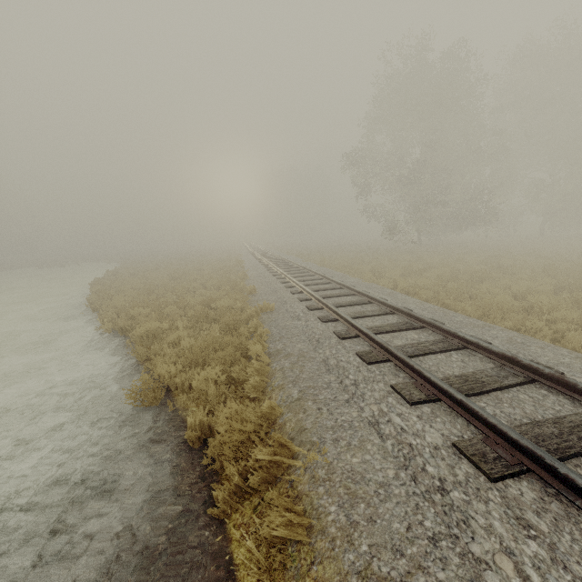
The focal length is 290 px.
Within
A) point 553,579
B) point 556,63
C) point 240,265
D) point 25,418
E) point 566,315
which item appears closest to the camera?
point 553,579

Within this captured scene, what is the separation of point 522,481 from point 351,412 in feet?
6.10

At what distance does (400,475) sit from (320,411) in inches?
52.3

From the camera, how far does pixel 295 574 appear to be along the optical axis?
244 cm

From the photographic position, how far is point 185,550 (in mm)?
2924

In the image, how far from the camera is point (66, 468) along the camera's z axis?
166 inches

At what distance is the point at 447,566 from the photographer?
2145 millimetres

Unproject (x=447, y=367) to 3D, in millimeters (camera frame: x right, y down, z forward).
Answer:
(2544, 1246, 4719)

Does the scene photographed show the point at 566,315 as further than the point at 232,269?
No

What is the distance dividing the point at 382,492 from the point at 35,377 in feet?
28.2

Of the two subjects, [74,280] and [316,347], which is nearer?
[316,347]

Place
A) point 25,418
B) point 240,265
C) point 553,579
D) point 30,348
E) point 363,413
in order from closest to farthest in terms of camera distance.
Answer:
point 553,579 < point 363,413 < point 25,418 < point 30,348 < point 240,265

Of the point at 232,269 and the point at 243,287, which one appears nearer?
the point at 243,287

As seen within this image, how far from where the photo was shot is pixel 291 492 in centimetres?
286

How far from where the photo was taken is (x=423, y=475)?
287 centimetres

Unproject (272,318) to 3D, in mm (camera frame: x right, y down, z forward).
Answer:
(-545, 811, 8508)

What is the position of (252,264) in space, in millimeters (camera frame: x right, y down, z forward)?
(-3121, -2166, 23500)

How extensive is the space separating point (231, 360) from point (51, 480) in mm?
3324

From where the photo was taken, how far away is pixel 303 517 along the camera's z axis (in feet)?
8.46

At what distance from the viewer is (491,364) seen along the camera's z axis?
4.75 meters

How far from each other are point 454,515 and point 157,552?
286 cm

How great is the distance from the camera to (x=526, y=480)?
262 cm

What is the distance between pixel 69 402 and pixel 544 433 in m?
7.85
